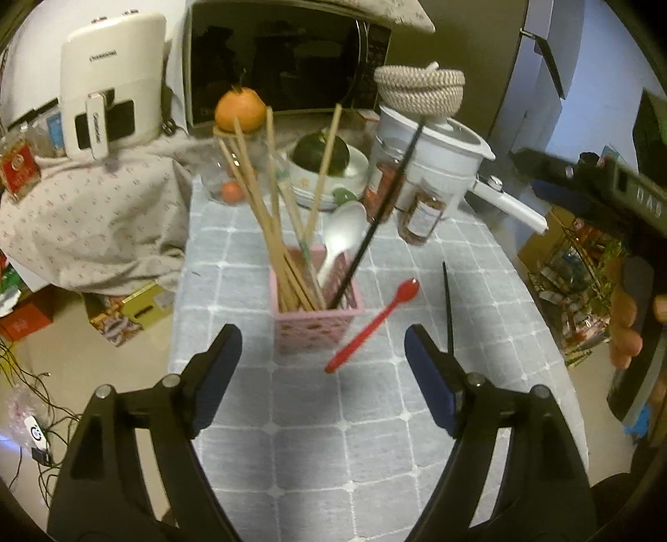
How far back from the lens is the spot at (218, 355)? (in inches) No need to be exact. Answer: 3 in.
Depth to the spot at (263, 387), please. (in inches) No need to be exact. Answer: 9 in.
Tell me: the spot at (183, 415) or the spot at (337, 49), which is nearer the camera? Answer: The spot at (183, 415).
